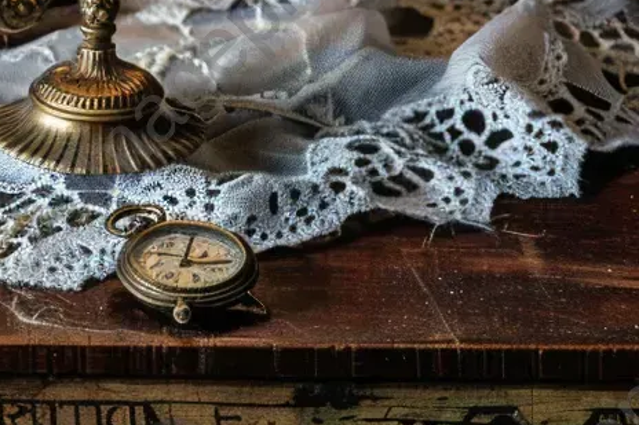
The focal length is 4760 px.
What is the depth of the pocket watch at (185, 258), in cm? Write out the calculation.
Edges: (115, 265), (257, 265)
Real size: about 4.8 cm
Size in the image = 257 - 115 = 142 px
Depth = focal length * real size / size in the image = 4760 * 4.8 / 142 = 160.9 cm
